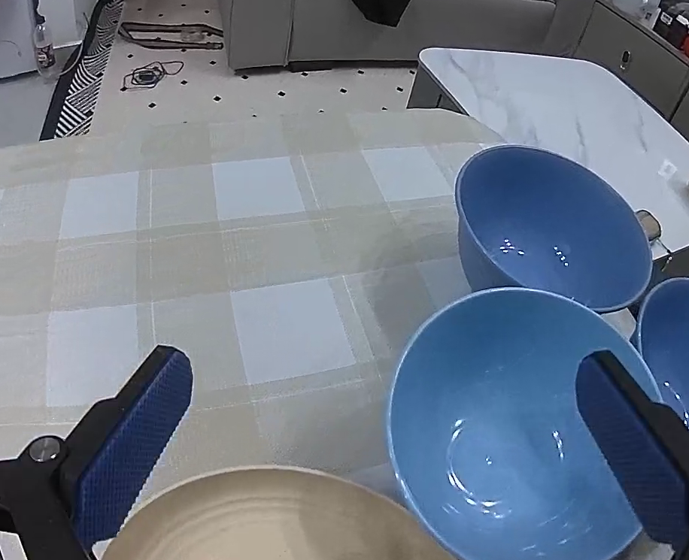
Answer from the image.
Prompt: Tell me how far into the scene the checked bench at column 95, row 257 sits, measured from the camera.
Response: Roughly 405 mm.

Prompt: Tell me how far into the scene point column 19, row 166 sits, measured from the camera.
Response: Roughly 459 mm.

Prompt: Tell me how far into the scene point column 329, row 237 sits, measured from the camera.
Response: Roughly 470 mm.

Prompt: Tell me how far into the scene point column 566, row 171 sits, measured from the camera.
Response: Roughly 432 mm.

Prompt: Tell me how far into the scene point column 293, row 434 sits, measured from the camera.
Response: Roughly 337 mm.

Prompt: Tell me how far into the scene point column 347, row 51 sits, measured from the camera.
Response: Roughly 1736 mm.

